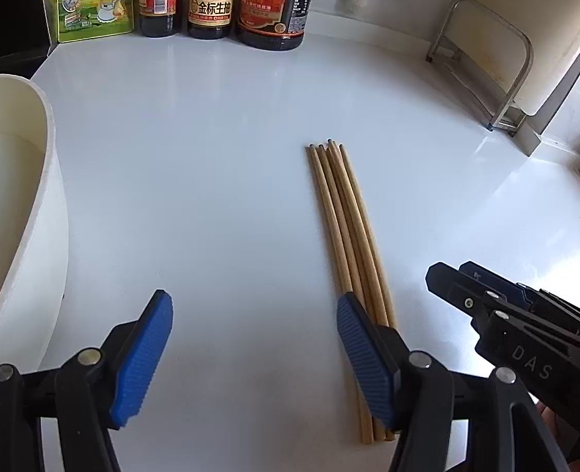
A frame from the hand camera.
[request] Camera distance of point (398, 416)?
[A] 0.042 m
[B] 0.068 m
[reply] B
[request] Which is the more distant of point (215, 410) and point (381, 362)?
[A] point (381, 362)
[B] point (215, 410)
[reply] B
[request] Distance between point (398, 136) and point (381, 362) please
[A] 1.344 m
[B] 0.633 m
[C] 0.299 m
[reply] C
